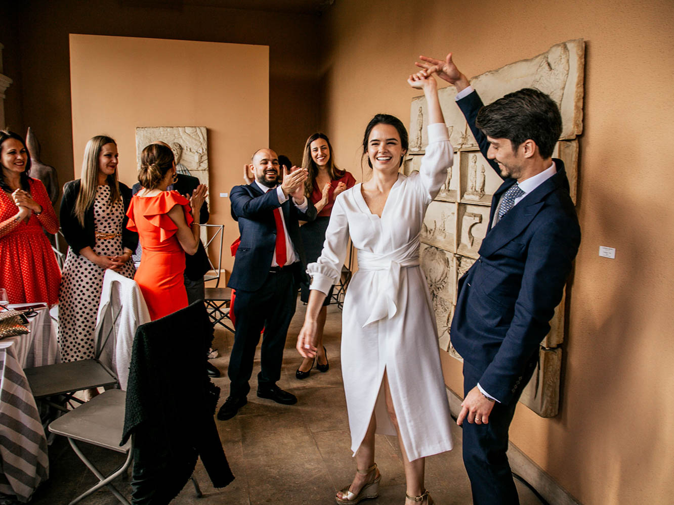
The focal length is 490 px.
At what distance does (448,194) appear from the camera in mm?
3050

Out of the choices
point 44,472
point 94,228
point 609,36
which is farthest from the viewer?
point 94,228

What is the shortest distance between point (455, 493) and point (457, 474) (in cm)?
17

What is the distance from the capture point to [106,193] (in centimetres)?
321

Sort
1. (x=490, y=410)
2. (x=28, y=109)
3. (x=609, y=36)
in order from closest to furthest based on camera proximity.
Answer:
1. (x=490, y=410)
2. (x=609, y=36)
3. (x=28, y=109)

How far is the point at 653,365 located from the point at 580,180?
78cm

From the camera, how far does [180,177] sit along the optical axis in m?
3.90

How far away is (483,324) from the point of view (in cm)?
177

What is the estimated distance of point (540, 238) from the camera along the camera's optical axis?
4.96 ft

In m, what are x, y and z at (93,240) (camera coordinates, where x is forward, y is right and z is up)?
(3.14, -1.55, 0.07)

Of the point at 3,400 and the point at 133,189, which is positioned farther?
the point at 133,189

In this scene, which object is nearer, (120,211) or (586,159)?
(586,159)

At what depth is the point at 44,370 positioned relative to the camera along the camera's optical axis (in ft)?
8.73

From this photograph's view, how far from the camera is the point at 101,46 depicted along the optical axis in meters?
6.38

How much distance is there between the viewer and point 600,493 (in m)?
2.03

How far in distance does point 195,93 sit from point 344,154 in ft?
7.39

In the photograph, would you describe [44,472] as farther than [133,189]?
No

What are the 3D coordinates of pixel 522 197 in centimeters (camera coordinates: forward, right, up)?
(164, 62, 18)

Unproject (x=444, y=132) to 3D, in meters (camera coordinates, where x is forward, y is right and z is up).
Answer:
(1.95, 0.42, 0.47)

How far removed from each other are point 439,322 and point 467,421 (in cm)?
153

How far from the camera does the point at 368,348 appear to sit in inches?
83.4

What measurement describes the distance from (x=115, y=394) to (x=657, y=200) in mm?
2459

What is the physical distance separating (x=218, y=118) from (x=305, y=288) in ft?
12.9
